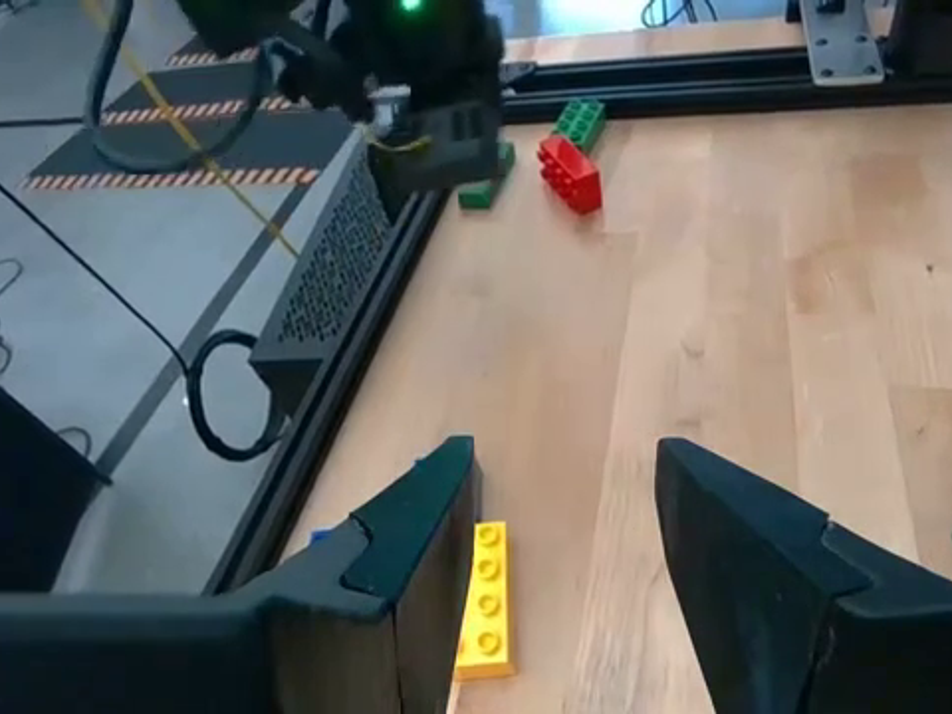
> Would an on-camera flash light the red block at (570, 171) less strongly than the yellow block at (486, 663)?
yes
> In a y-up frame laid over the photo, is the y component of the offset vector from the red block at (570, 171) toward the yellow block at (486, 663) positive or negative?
negative
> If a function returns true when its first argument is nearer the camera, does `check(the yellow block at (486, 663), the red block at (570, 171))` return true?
yes
